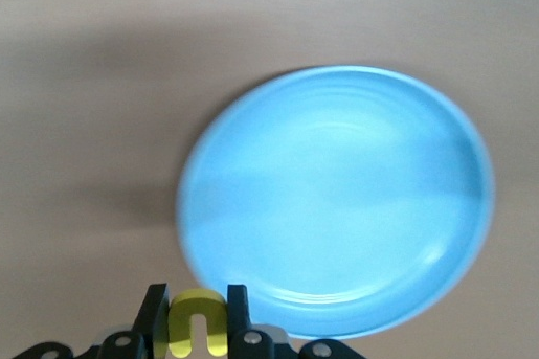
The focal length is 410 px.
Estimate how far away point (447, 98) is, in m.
0.26
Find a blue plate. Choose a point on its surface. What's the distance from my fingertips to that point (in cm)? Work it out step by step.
Where the fingertips would meet: at (197, 304), depth ≈ 16.4 cm
Blue plate: at (337, 191), depth ≈ 27.5 cm
Ahead = object depth − fingertip depth = 27.5 − 16.4 = 11.1 cm
Right of the fingertips ≈ 8.8 cm
Down from the fingertips ≈ -3.6 cm
Straight-line distance = √(ahead² + right² + down²) = √(11.1² + 8.8² + (-3.6)²) = 14.6 cm
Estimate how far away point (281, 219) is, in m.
0.28
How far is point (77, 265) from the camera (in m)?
0.30
